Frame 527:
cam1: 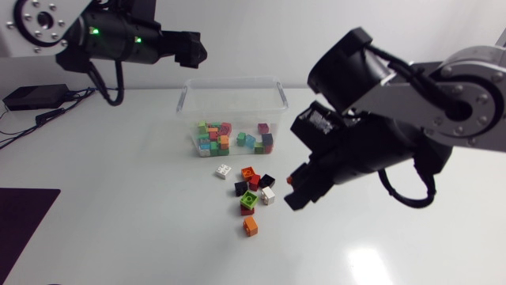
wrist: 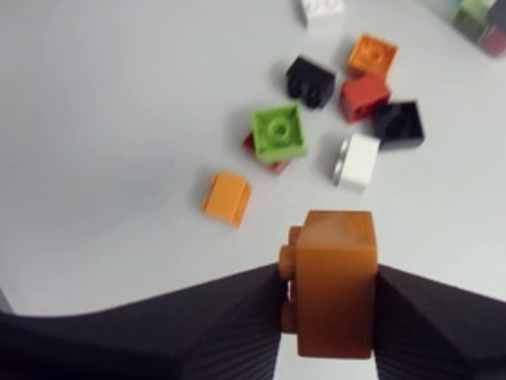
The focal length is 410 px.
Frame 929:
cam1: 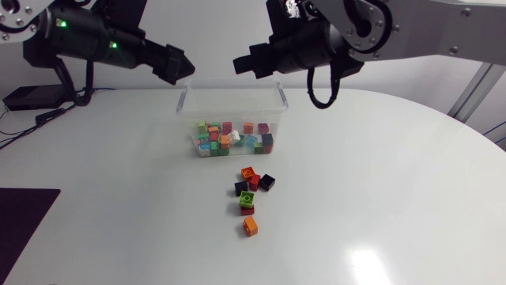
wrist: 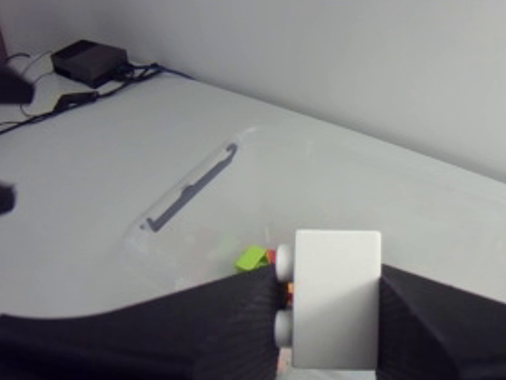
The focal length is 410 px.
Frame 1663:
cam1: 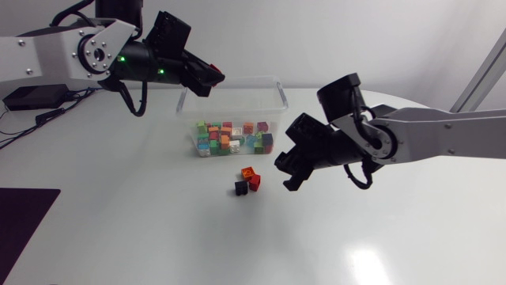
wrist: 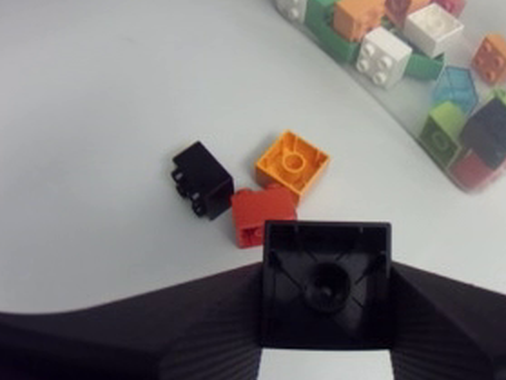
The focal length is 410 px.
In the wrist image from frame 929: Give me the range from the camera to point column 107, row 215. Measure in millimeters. 590 mm
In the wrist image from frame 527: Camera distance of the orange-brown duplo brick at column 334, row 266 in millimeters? 89 mm
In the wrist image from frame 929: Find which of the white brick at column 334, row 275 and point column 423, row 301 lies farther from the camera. the white brick at column 334, row 275
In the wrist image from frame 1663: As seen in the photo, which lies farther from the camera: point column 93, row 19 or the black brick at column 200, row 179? point column 93, row 19
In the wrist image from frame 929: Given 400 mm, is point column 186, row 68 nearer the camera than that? nope
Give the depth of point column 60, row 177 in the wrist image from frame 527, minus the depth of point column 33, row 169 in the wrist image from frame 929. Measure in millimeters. -374 mm
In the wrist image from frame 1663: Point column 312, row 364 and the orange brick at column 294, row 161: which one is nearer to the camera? point column 312, row 364
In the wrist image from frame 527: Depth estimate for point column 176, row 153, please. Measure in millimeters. 316 mm
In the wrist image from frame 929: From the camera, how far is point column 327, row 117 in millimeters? 733 mm
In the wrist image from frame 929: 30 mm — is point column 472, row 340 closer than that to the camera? nope
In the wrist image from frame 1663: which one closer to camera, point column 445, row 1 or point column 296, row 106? point column 445, row 1
